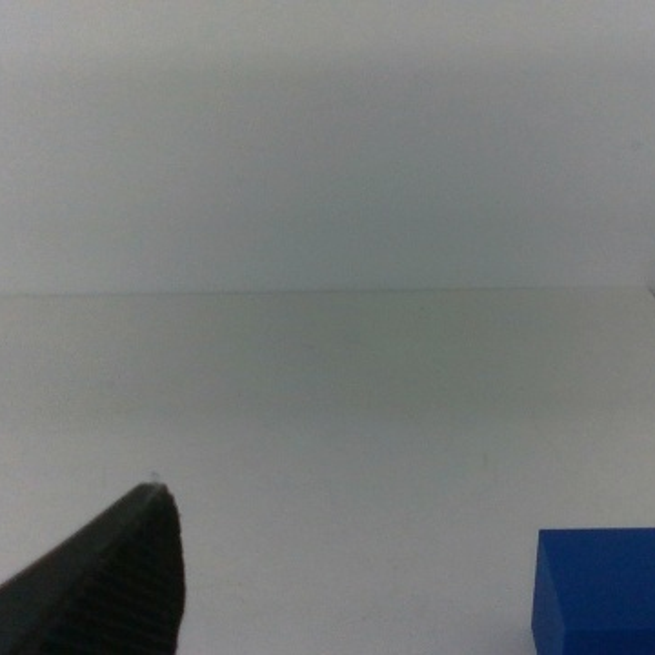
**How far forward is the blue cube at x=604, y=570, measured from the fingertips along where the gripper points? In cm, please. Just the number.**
14.3

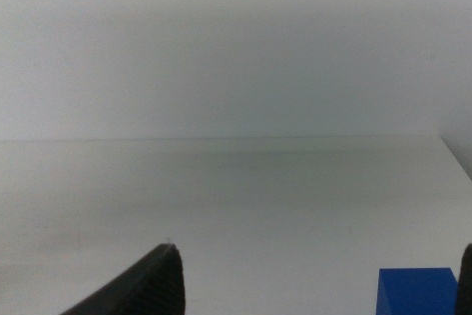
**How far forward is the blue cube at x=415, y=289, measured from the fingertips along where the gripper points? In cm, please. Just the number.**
14.5

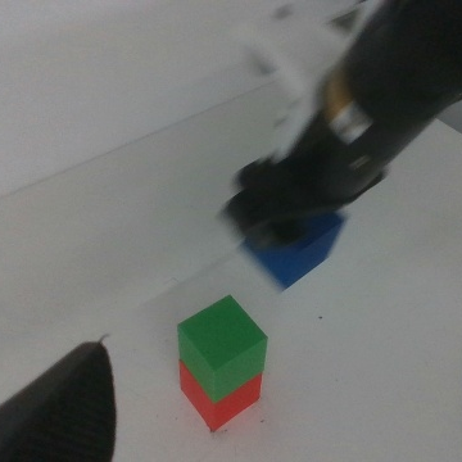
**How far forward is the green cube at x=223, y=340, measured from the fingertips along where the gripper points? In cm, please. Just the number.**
27.3

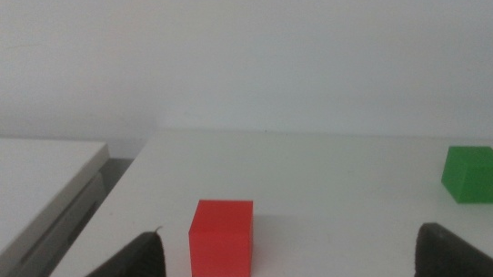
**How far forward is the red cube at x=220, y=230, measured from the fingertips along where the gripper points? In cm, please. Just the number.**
19.3

